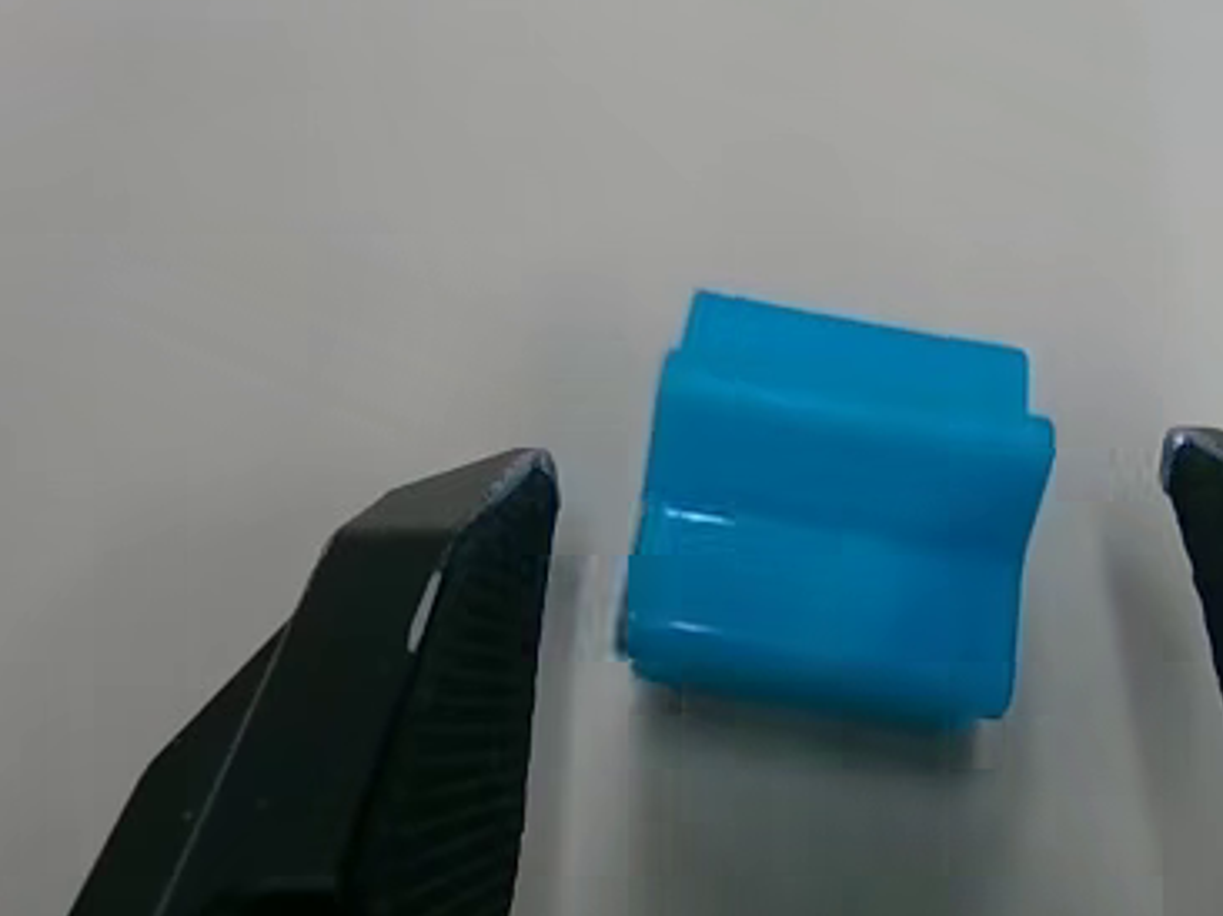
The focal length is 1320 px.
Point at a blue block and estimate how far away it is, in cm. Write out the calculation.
Location: (843, 469)
Endpoints: (646, 481), (1025, 547)
Apparent size = √((1025 − 646)² + (547 − 481)²) = 385 px
True size ≈ 2.8 cm
Distance from the camera = focal length × true size ÷ apparent size = 1320 × 2.8 ÷ 385 = 9.6 cm
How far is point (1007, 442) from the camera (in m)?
0.092
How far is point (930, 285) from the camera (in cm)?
12.8
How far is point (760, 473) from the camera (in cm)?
9.4
